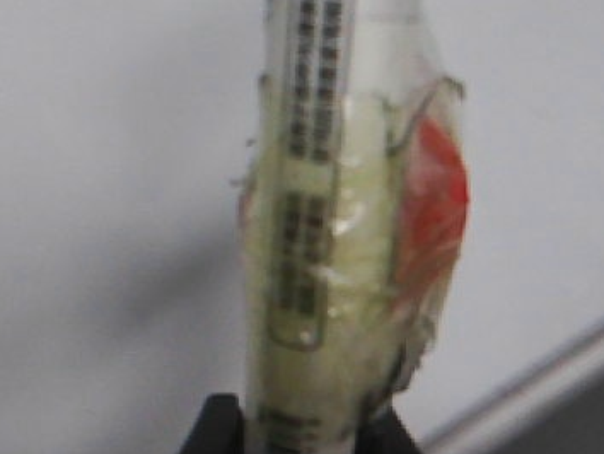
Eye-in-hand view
The camera depth at the spot at (516, 36) is 7 inches.
The spot at (335, 142) appears at a camera distance of 3 inches.
The front-to-back separation from the spot at (453, 147) back to the spot at (227, 374) is 4 inches.
The spot at (365, 154) sits 3 inches from the camera.
